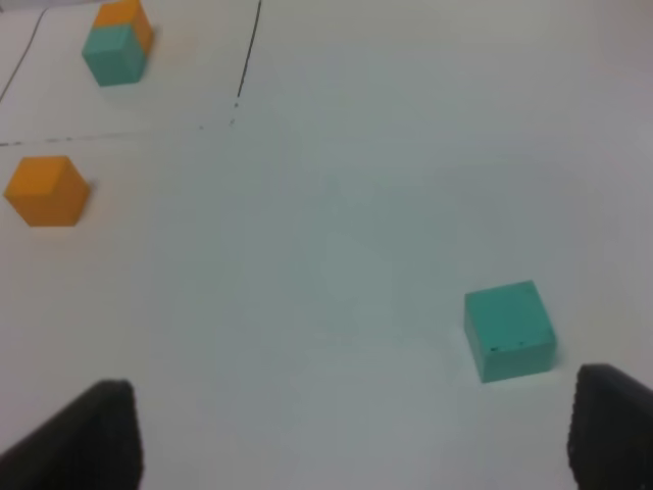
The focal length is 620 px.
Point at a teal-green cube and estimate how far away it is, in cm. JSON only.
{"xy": [510, 330], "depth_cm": 35.0}
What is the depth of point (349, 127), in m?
0.522
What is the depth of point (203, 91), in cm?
58.1
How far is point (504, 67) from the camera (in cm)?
54.2
